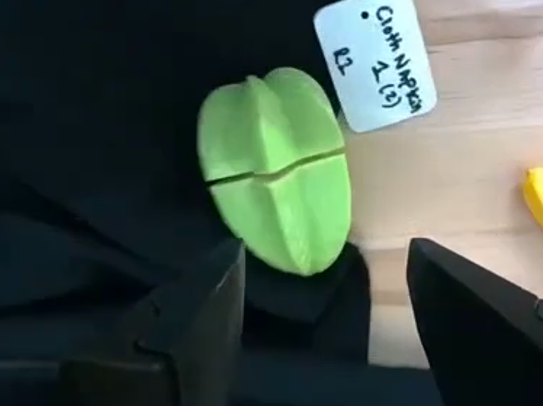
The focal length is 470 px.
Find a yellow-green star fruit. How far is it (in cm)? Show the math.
Position in the image: (275, 189)
Endpoints: (246, 77), (313, 275)
Span in the image = sqrt((313 - 246)^2 + (275 - 77)^2) = 209 px
Actual span ≈ 7.6 cm
Distance from the camera = focal length * actual span / span in the image = 470 * 7.6 / 209 = 17.1 cm
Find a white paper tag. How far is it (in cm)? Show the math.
Position in the image: (375, 57)
Endpoints: (329, 73), (423, 42)
Span in the image = sqrt((423 - 329)^2 + (73 - 42)^2) = 99 px
Actual span ≈ 3.6 cm
Distance from the camera = focal length * actual span / span in the image = 470 * 3.6 / 99 = 17.1 cm
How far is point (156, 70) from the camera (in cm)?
17.8
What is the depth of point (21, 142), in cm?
18.3
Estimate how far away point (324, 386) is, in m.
0.20
